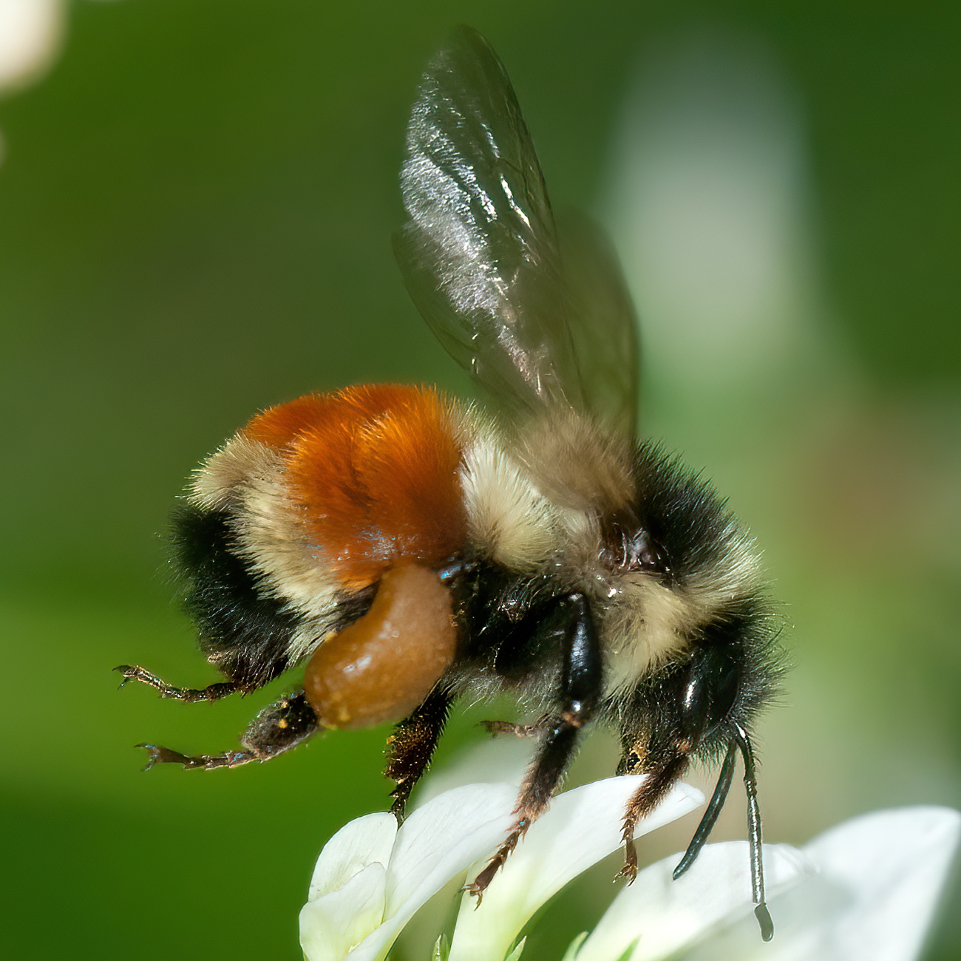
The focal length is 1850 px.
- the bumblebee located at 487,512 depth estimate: 32 mm
